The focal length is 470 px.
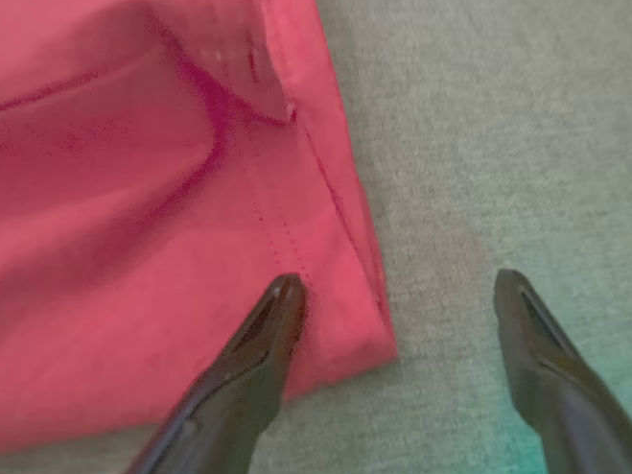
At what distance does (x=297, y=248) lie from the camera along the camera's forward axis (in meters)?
0.111

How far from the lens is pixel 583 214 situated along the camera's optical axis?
11.3 cm

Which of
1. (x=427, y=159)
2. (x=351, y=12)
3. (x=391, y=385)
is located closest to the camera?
(x=391, y=385)

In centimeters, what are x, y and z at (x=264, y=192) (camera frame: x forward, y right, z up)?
(11.8, -1.2, 1.1)

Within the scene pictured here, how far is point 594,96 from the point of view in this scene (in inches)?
5.12

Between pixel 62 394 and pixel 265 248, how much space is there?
49 mm

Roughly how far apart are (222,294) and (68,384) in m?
0.034

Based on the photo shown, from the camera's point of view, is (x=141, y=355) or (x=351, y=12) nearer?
(x=141, y=355)

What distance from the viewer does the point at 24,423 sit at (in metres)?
0.099

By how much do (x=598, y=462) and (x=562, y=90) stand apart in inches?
4.35

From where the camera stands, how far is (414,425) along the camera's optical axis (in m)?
0.097

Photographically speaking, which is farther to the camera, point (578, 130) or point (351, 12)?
point (351, 12)

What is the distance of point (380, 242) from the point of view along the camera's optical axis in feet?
0.377

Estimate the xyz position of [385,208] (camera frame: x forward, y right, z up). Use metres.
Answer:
(0.119, 0.018, 0.007)

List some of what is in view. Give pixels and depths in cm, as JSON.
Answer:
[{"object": "cloth", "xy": [16, 200], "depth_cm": 11.5}]

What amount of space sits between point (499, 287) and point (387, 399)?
3.4 cm

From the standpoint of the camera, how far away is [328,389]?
0.101 metres

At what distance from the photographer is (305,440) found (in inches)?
3.85
